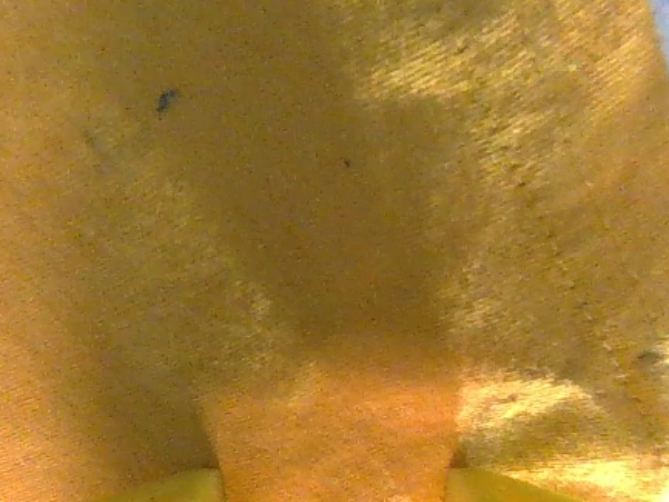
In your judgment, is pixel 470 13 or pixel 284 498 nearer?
pixel 470 13

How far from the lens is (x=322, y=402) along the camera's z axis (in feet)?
0.274

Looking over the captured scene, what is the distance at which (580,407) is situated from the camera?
8.3 cm

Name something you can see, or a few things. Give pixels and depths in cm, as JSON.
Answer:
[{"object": "cloth", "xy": [292, 128], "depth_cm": 7.1}]

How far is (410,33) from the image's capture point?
68 mm

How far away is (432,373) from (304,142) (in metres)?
0.035

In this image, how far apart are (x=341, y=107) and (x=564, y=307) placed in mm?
39

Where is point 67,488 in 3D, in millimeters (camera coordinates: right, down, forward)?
(-40, 36, 89)

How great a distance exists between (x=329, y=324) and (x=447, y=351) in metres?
0.016

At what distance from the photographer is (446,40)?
6.8 centimetres

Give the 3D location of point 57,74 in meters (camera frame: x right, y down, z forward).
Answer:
(-0.031, -0.020, 0.068)

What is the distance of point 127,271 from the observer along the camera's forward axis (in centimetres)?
7.7

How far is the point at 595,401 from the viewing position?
83 millimetres

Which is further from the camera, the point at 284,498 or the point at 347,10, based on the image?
the point at 284,498

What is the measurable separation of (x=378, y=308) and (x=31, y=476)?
0.058 metres

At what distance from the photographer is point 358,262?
0.252 feet

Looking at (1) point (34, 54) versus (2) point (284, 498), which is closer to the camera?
(1) point (34, 54)

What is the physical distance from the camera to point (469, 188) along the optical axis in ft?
0.243
